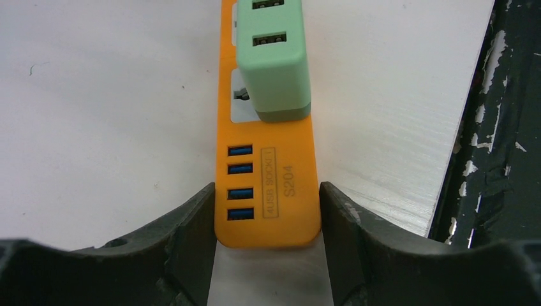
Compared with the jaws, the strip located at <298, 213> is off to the right.
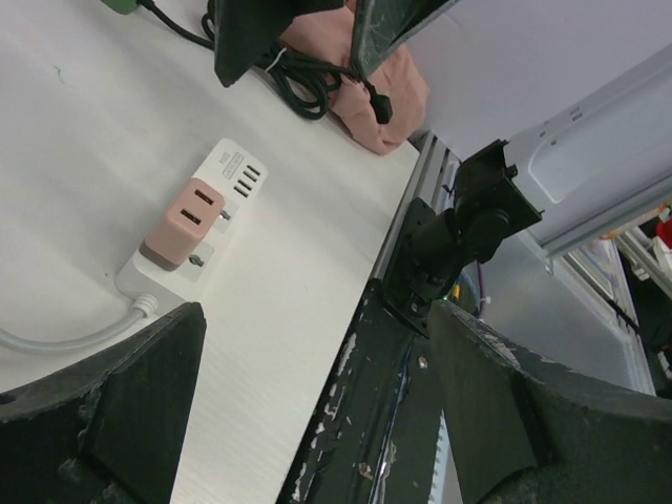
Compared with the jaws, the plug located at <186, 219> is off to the left.
